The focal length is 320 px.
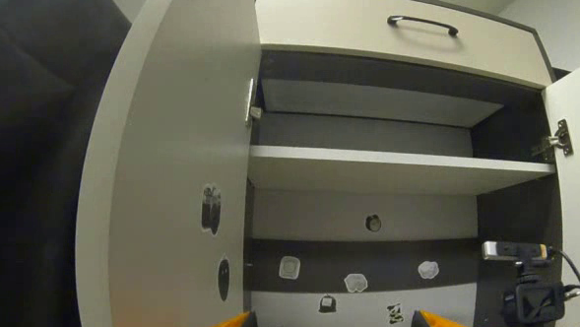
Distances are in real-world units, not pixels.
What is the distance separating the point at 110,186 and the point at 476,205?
719 millimetres

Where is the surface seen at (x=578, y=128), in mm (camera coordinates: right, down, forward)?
(425, -68, 320)

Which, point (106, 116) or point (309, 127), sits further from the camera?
point (309, 127)

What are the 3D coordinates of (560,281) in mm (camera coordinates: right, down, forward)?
(411, 205, 317)

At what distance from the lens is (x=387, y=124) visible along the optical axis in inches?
25.84

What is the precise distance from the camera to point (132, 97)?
0.099m

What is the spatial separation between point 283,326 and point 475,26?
2.404 ft

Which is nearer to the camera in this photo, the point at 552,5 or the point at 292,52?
the point at 292,52

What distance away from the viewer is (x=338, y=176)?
481 millimetres

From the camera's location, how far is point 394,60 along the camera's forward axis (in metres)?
0.414

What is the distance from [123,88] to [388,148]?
0.606 meters

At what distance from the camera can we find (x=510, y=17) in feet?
5.745

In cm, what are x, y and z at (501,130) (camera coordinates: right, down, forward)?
(42.6, -8.2, 53.2)

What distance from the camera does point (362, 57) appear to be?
41.4cm

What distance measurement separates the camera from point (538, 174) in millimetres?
396

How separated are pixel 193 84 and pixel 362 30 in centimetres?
34.2

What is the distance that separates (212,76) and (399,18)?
1.156ft

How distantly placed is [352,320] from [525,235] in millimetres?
386

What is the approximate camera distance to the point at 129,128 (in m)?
0.099

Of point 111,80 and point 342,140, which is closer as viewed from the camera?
point 111,80

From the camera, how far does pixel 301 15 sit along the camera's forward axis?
16.64 inches

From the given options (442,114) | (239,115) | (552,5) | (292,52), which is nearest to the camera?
(239,115)

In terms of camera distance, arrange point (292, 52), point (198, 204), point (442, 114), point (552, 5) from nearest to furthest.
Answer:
1. point (198, 204)
2. point (292, 52)
3. point (442, 114)
4. point (552, 5)
